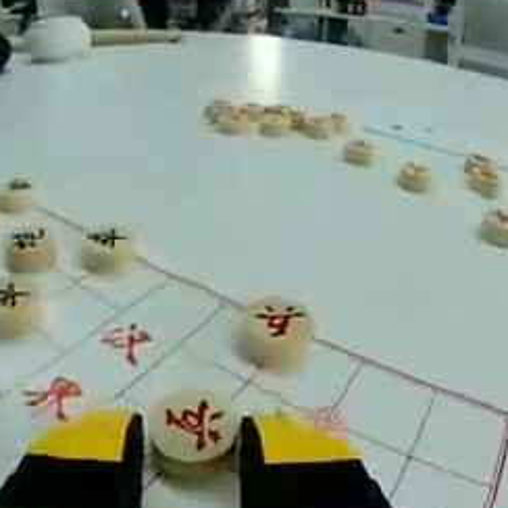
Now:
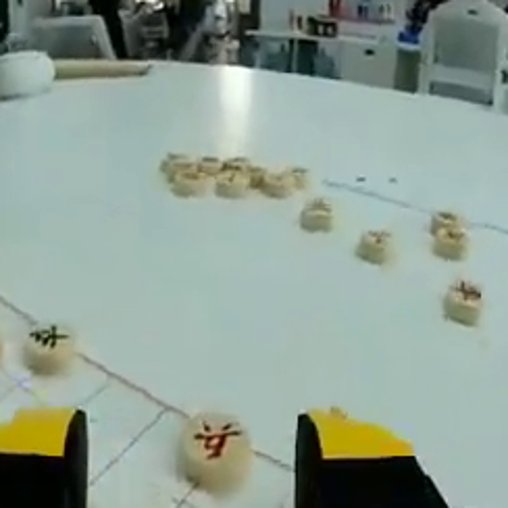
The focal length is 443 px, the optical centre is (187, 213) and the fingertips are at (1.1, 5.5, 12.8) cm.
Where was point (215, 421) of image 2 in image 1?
[278, 303]
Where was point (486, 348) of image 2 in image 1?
out of view
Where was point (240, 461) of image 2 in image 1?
[303, 342]
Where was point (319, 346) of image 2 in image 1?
[366, 256]
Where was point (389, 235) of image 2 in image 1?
[428, 170]
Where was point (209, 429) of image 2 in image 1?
[272, 310]
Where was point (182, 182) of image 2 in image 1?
[226, 122]
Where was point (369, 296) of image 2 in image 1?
[408, 221]
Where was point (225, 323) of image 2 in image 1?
[277, 234]
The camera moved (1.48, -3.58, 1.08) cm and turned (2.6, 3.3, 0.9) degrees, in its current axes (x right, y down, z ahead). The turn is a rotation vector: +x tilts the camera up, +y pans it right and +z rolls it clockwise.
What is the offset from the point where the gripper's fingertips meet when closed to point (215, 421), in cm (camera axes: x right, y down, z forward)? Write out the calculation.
In image 1: (278, 303)
Lens distortion: too large to triangulate
Depth by eye ≈ 15.0 cm
Right of the camera ≈ 1.0 cm
Down from the camera ≈ 7.6 cm
From the fingertips = (right, down, depth) − fingertips = (1.0, 7.6, 15.0) − (1.1, 5.5, 12.8) = (-0.1, 2.1, 2.2) cm
If I closed now, would that point be between the fingertips? no
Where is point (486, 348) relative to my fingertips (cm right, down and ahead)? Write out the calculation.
In image 1: out of view, so can't triangulate
Depth by eye ≈ 18.3 cm
Right of the camera ≈ 15.4 cm
Down from the camera ≈ 7.0 cm
From the fingertips = (right, down, depth) − fingertips = (15.4, 7.0, 18.3) − (1.1, 5.5, 12.8) = (14.3, 1.5, 5.5) cm
If I closed now, would that point be between the fingertips? no
